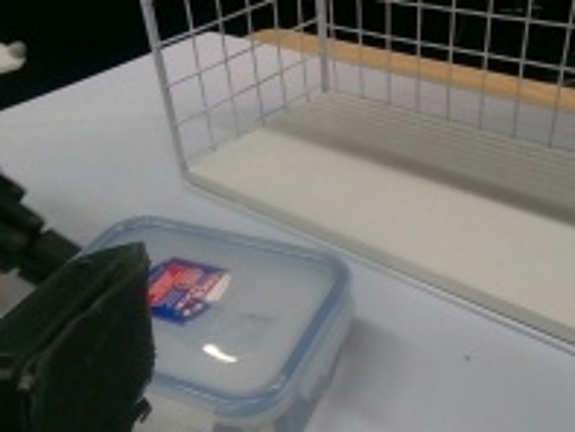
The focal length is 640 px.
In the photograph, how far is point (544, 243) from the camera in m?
0.33

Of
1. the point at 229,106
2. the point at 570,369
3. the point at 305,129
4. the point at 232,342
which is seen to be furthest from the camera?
the point at 229,106

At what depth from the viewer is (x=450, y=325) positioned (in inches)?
11.90

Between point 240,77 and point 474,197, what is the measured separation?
0.995 ft

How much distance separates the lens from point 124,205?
42.4 cm

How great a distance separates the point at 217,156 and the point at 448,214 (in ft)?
0.55

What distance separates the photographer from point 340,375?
0.928ft

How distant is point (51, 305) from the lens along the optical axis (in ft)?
0.25

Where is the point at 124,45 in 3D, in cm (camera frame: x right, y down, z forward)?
(-21.7, -22.8, 88.0)

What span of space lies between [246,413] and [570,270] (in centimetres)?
18.6

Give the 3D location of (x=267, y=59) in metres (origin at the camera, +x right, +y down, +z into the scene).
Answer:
(-0.019, -0.153, 0.637)

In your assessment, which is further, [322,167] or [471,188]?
[322,167]

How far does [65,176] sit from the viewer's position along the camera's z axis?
0.47 m

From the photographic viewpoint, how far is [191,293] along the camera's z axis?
0.863ft

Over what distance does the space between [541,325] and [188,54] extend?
49.4cm

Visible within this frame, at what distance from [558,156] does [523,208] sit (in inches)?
2.72

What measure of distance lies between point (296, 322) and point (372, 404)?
0.06 m

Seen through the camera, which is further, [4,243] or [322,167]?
[322,167]

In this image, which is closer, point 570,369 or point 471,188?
point 570,369

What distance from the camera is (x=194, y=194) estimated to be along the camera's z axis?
16.87 inches

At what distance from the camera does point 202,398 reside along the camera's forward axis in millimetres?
217

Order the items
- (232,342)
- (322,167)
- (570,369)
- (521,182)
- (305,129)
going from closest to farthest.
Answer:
(232,342) → (570,369) → (521,182) → (322,167) → (305,129)

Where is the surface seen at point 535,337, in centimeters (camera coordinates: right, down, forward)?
(11.7, 5.7, 28.7)
